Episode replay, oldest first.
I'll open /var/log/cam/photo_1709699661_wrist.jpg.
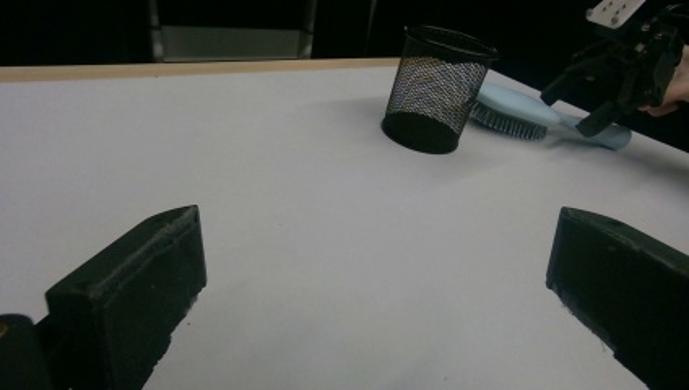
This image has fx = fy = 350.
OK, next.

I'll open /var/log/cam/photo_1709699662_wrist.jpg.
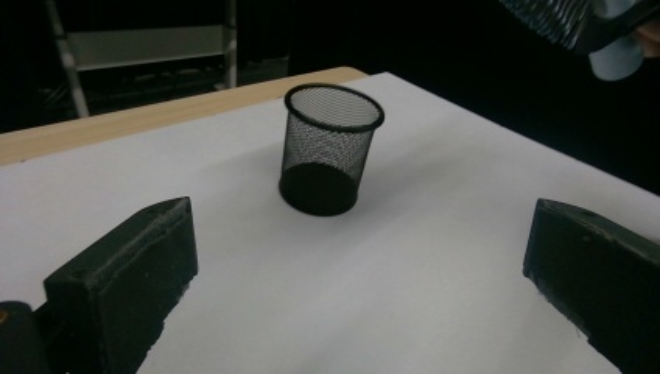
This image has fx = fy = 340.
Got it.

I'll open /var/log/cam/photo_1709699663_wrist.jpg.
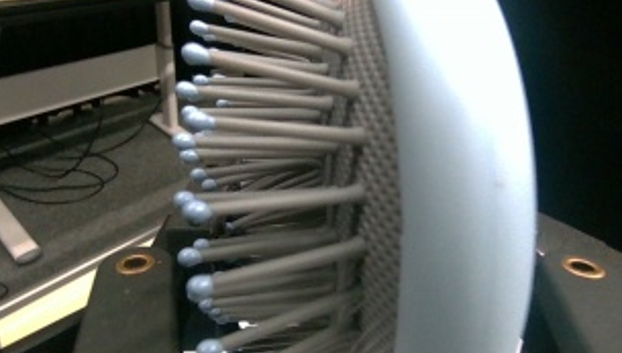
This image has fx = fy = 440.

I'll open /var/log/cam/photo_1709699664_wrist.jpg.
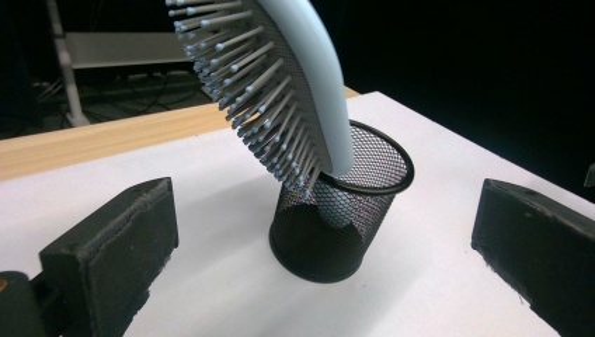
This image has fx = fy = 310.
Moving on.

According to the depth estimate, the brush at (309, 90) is 10.7 cm from the camera.
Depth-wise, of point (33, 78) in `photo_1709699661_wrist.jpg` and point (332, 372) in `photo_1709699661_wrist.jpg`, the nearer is point (332, 372) in `photo_1709699661_wrist.jpg`.
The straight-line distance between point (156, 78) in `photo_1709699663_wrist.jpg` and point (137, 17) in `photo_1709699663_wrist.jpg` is 24.9 cm.
